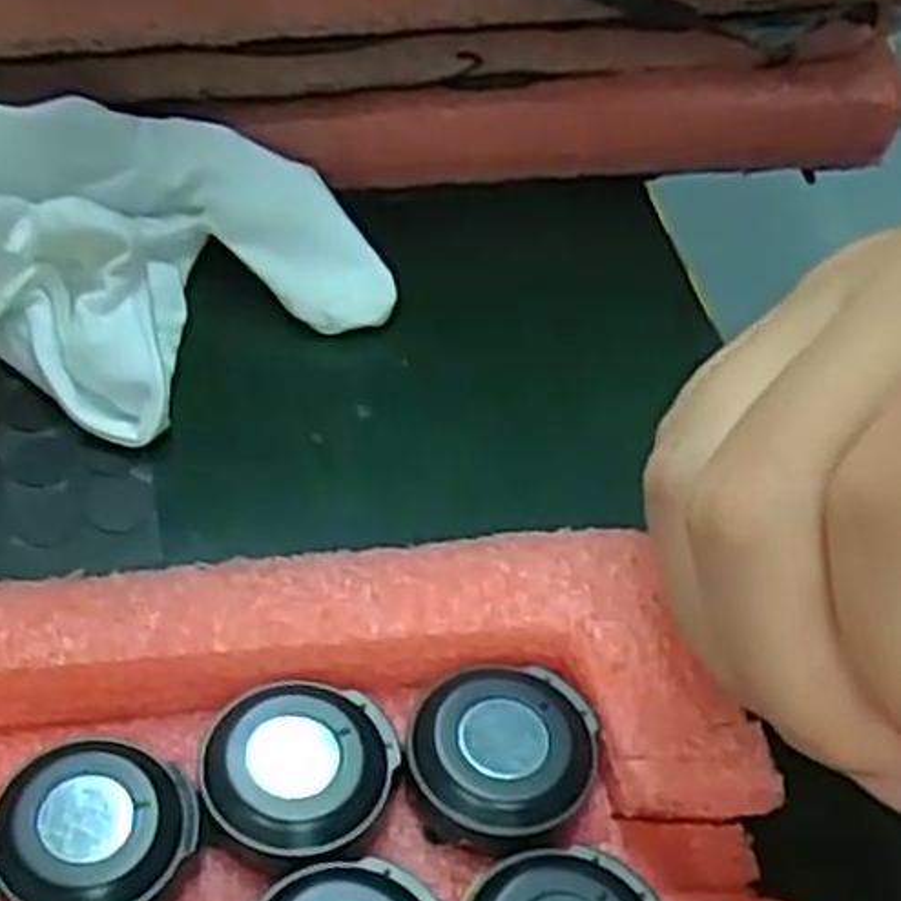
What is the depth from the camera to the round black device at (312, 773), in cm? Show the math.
Edges: (200, 765), (400, 765)
Physical size parallel to the image plane ≈ 3.1 cm
Apparent size = 400 − 200 = 200 px
Focal length ≈ 1200 px
Distance = focal length × physical size ÷ apparent size = 1200 × 3.1 ÷ 200 = 18.6 cm
